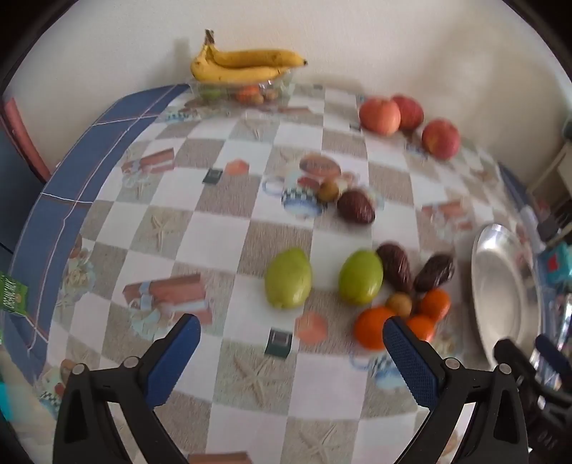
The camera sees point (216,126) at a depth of 28 cm.
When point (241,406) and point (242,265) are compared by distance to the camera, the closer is point (241,406).
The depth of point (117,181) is 23 cm.
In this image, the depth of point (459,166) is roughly 31 cm.
